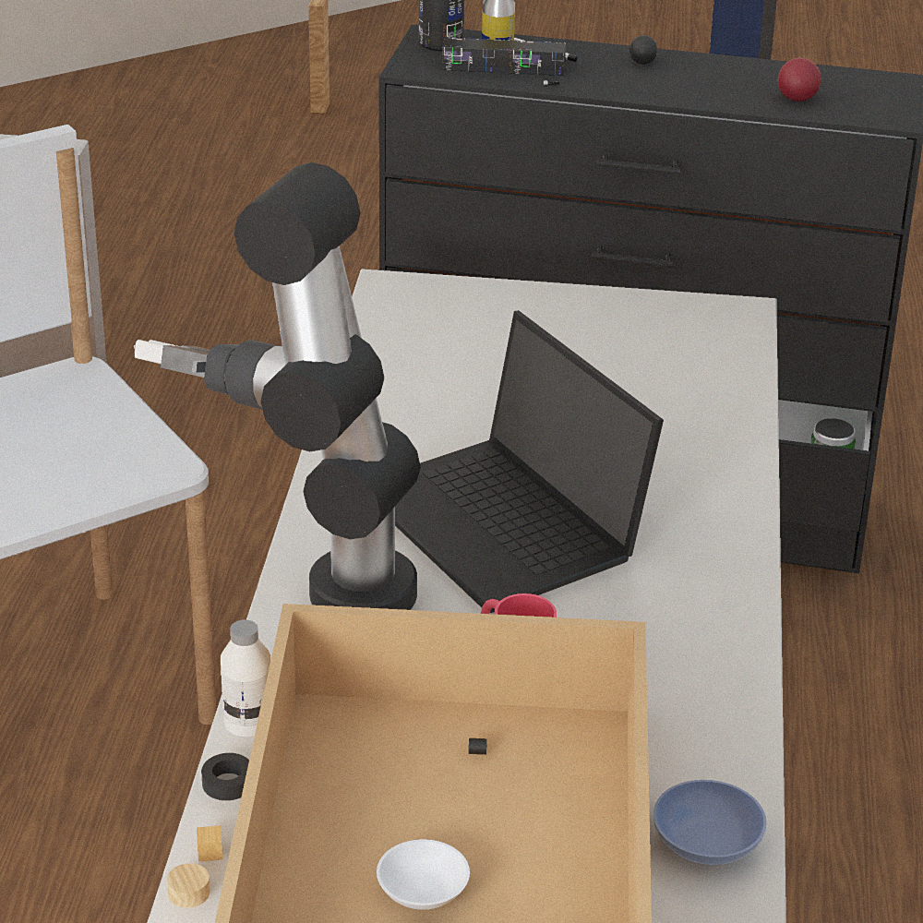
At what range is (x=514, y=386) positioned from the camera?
2806 mm

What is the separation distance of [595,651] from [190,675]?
4.066ft

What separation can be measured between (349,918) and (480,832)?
0.600 feet

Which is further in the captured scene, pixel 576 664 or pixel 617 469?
pixel 617 469

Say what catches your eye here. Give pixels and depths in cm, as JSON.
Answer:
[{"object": "cap", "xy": [477, 746], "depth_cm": 234.3}]

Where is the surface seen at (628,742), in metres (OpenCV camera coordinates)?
(0.183, 0.308, 2.365)

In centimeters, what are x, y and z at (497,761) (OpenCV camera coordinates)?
(3.9, 32.6, 234.5)

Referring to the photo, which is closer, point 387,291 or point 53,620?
point 387,291

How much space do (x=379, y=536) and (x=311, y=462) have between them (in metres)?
0.355

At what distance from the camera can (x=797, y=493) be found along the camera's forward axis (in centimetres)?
351.2

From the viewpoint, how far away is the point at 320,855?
2218mm

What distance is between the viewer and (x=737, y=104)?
335.2 cm

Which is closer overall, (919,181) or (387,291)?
(387,291)

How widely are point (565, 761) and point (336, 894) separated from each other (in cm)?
31.6

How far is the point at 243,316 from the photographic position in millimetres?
4443

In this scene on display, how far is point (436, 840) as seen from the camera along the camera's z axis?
88.16 inches

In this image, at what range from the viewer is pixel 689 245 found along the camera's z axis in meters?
3.446

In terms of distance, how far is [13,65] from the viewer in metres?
5.386
